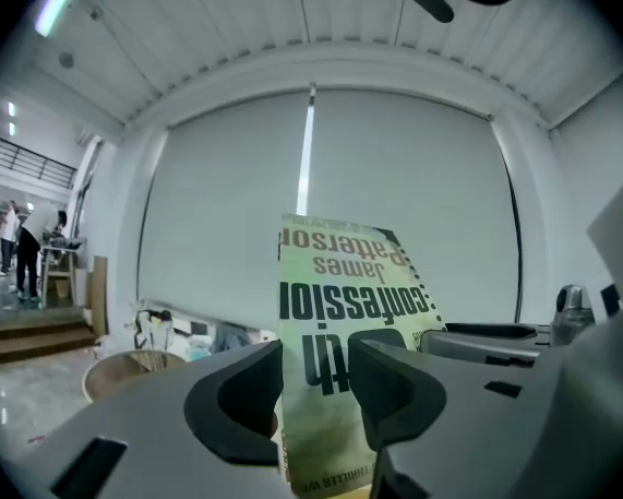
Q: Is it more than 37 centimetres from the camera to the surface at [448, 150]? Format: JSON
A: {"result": true}
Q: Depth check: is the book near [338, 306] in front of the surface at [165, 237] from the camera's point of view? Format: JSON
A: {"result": true}
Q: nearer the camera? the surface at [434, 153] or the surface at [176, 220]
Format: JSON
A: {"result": "surface at [434, 153]"}
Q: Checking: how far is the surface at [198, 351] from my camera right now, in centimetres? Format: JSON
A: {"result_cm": 87.7}
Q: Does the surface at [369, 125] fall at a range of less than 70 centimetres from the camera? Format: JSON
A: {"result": false}
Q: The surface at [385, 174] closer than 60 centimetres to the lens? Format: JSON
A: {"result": false}
